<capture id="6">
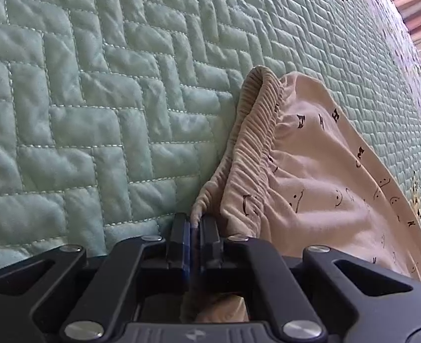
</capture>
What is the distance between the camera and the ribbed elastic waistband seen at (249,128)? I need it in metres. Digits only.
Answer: 0.199
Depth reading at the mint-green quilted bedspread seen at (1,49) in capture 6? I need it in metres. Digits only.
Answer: 0.110
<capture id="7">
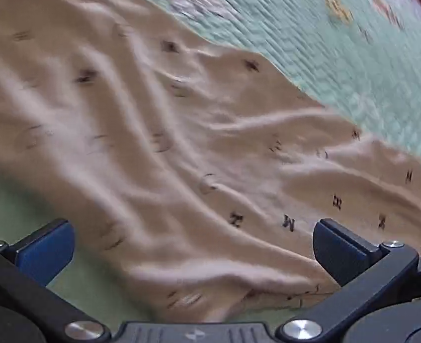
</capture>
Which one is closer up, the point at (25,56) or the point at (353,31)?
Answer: point at (25,56)
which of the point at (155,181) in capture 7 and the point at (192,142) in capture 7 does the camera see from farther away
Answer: point at (192,142) in capture 7
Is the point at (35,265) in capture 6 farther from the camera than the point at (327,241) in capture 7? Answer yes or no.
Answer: No.
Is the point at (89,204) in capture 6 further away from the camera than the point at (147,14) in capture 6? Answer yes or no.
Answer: No.
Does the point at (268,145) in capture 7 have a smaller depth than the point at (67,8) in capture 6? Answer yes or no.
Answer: No.
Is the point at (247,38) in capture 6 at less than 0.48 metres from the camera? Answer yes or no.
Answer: Yes.
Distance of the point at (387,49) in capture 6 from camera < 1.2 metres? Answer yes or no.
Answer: Yes.
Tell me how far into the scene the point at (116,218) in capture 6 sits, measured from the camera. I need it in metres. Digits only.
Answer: 0.136
